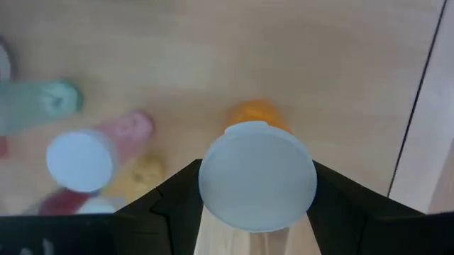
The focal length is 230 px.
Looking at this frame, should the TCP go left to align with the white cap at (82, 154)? yes
